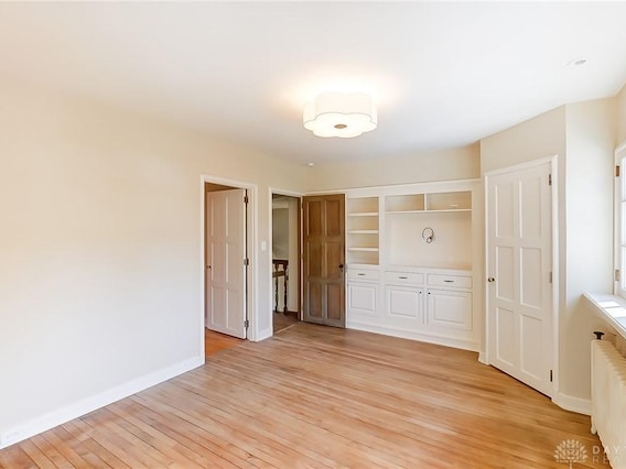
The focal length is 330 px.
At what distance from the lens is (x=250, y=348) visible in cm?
420

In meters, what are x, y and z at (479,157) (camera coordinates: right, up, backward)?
(2.01, 0.92, -3.94)

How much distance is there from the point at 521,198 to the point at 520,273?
71 cm

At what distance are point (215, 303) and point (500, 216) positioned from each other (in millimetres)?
3832

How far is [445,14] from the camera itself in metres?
1.57

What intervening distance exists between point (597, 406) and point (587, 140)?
1.95 m

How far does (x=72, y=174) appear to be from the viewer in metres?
2.67

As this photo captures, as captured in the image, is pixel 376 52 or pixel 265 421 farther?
pixel 265 421

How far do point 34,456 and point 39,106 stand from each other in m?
2.39

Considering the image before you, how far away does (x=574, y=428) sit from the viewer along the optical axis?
235 cm

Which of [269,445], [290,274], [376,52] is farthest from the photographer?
[290,274]

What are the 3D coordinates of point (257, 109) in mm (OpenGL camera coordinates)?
(-470, 1064, -2850)

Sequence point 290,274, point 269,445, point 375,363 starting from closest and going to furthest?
point 269,445 → point 375,363 → point 290,274

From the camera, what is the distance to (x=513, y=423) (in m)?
2.44

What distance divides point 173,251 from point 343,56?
248cm

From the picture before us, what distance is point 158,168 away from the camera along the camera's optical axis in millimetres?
3278

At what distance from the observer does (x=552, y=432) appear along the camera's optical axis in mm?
2321

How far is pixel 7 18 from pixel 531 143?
12.2 feet

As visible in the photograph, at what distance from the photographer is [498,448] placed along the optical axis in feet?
7.09

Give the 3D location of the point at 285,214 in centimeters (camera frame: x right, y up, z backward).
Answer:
(-49, 37, -610)

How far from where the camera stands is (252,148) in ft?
13.9

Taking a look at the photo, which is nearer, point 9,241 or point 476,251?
point 9,241

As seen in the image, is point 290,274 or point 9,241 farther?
point 290,274
